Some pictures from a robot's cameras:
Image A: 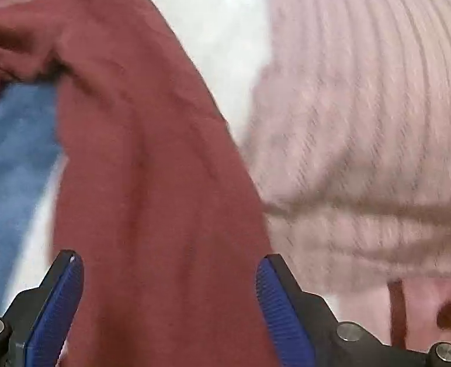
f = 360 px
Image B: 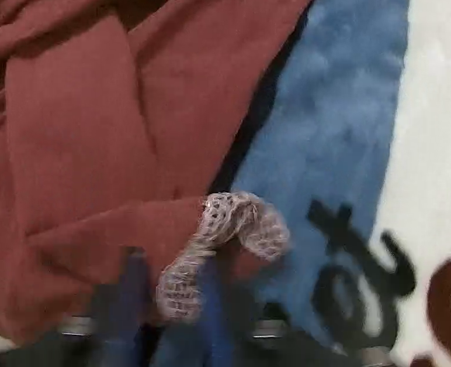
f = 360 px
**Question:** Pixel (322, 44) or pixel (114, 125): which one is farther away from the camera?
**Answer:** The more distant is pixel (322, 44).

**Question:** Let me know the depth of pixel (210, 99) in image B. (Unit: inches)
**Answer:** The camera is 6.7 inches from pixel (210, 99) in image B.

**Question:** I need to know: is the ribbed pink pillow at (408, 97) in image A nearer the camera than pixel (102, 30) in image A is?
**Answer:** Yep

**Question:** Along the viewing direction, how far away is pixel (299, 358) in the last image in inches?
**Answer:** Roughly 2.8 inches from the viewpoint.

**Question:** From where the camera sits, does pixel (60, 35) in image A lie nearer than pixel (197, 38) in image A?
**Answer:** Yep

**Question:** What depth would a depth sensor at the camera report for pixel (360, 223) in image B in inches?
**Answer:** Roughly 5.8 inches from the viewpoint.

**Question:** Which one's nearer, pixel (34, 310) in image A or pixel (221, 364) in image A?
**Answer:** Going with pixel (34, 310) in image A.

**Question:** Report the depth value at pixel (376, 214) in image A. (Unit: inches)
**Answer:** Estimated at 6.5 inches.

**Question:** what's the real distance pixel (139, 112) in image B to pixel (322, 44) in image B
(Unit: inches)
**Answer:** Looks like 4.5 inches.

